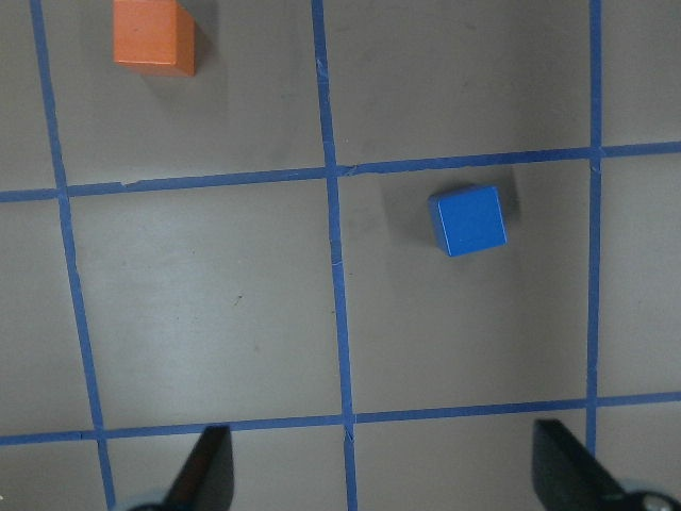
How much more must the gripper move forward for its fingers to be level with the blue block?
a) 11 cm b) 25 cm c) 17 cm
b)
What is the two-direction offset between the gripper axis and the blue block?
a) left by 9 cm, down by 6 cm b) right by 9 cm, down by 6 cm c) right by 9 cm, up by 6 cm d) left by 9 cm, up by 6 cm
c)
